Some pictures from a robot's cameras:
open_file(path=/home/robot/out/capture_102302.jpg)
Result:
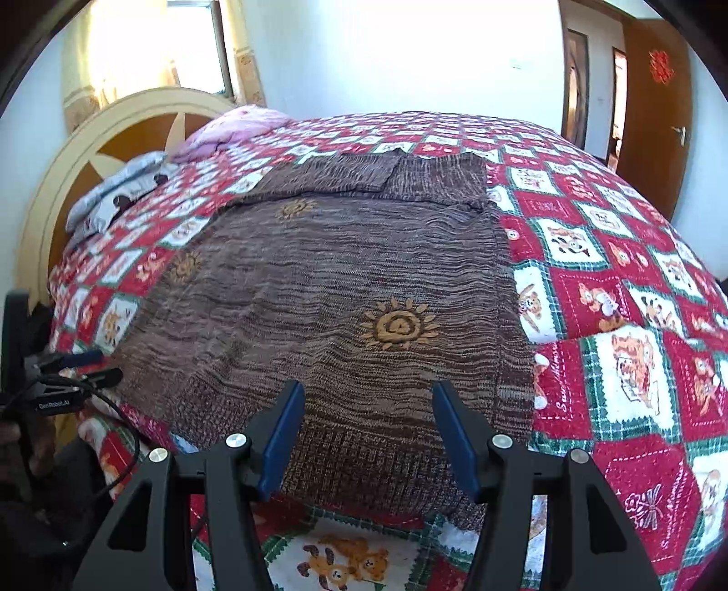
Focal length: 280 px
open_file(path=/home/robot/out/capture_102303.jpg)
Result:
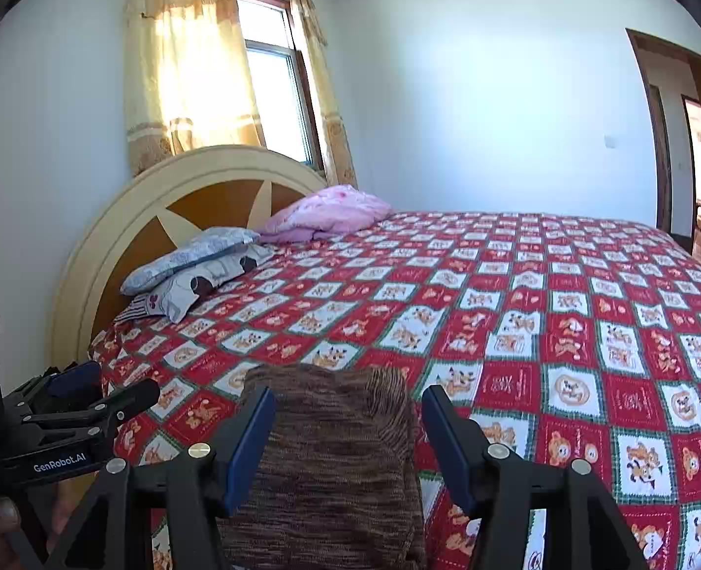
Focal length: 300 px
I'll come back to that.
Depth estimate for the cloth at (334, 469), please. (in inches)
8.8
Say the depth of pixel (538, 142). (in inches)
62.7
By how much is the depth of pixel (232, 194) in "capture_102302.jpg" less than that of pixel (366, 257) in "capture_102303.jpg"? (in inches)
19.1
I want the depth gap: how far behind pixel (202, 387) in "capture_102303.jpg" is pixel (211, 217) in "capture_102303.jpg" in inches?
32.8
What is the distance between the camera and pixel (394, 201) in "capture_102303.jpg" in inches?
83.4
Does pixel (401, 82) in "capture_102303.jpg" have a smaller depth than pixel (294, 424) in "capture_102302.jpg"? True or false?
false
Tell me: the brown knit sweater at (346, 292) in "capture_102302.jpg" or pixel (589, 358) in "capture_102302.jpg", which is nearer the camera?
pixel (589, 358) in "capture_102302.jpg"
